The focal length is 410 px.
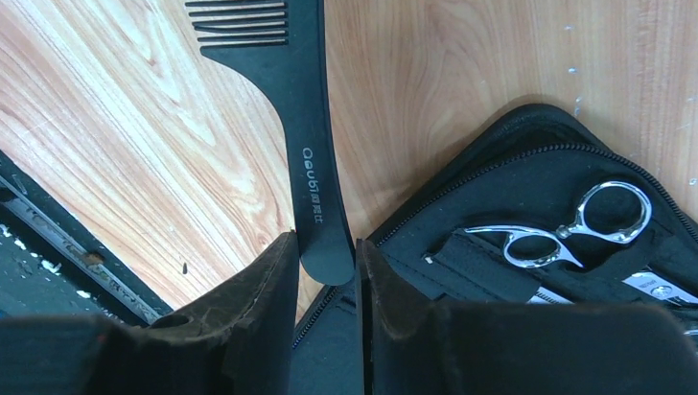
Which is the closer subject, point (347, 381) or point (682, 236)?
point (682, 236)

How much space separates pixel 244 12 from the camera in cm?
9.5

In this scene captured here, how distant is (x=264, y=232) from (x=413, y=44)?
103 mm

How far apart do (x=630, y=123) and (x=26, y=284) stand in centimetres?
28.9

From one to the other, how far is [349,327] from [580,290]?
0.110m

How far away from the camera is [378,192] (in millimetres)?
169

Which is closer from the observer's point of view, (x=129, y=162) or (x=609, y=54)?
(x=609, y=54)

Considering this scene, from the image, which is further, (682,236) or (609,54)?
(682,236)

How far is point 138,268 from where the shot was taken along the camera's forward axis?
8.00 inches

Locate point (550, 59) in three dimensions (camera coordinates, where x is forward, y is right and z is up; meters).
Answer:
(0.132, 0.065, 0.044)

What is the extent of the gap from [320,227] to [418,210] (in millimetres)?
41

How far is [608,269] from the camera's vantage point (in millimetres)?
173

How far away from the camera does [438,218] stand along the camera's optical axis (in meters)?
0.163

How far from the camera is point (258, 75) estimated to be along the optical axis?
0.338 feet

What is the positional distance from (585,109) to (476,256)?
0.229 feet

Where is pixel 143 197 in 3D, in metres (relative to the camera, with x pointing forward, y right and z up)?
(0.173, -0.088, 0.000)

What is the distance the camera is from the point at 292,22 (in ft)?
0.314

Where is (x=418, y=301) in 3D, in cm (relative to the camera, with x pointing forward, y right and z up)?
(8.6, 1.5, -2.2)

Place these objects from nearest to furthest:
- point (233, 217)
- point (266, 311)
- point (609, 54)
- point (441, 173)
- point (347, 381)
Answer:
point (266, 311) → point (609, 54) → point (441, 173) → point (233, 217) → point (347, 381)

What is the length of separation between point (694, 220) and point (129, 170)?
0.236 meters

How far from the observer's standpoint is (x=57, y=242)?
210 millimetres

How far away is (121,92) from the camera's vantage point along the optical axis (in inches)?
5.61

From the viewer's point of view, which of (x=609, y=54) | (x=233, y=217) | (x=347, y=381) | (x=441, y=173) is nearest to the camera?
(x=609, y=54)
